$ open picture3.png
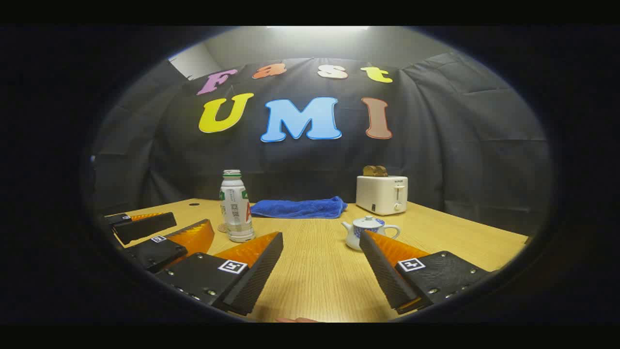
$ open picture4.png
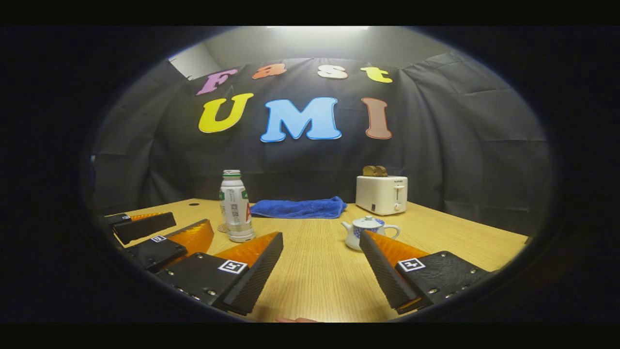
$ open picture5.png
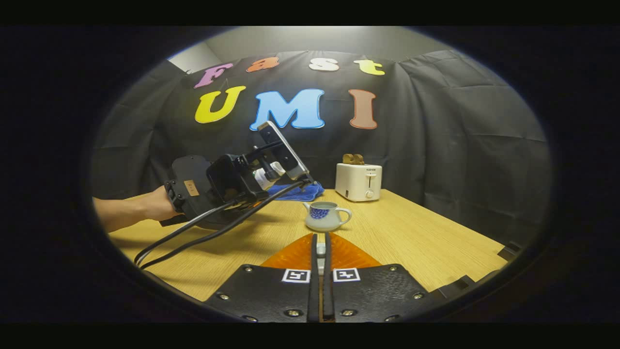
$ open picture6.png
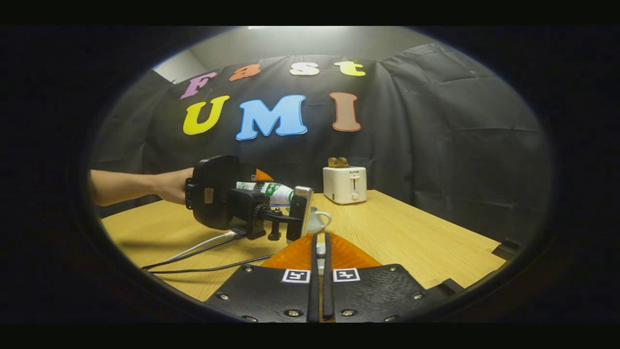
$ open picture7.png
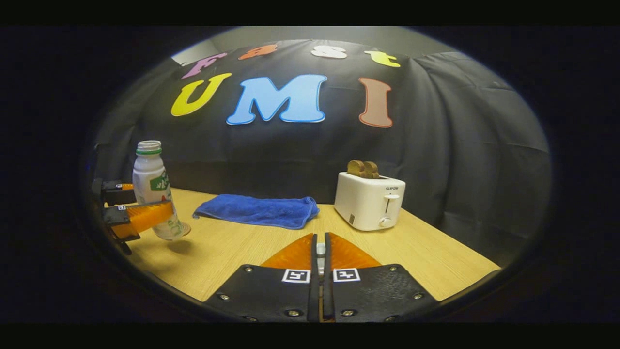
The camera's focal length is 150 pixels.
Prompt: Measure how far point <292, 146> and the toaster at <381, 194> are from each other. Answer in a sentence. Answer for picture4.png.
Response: From point <292, 146> to the toaster at <381, 194> it is 427 mm.

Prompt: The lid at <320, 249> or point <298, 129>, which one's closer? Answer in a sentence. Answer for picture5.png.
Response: Between point <298, 129> and the lid at <320, 249>, the one that comes first in depth is the lid at <320, 249>.

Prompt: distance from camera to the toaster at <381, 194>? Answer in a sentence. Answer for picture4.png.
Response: From the look of it, the toaster at <381, 194> is 457 mm from the camera.

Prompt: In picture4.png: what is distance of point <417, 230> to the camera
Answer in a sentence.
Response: The camera sees point <417, 230> at a depth of 305 mm.

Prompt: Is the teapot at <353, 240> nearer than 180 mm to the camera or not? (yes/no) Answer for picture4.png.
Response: No

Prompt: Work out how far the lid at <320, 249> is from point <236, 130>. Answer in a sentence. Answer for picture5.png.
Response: From the lid at <320, 249> to point <236, 130> it is 756 mm.

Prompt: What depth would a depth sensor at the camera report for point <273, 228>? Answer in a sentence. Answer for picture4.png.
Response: Point <273, 228> has a depth from the camera of 369 mm.

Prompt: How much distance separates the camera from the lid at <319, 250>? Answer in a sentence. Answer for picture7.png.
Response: The photo places the lid at <319, 250> at a depth of 106 mm.

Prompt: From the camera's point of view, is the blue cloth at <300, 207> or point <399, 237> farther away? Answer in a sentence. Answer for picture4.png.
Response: Between point <399, 237> and the blue cloth at <300, 207>, the greater distance from the camera belongs to the blue cloth at <300, 207>.

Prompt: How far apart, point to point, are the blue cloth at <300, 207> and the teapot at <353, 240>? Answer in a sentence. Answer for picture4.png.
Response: The segment joining the blue cloth at <300, 207> and the teapot at <353, 240> has a length of 277 mm.

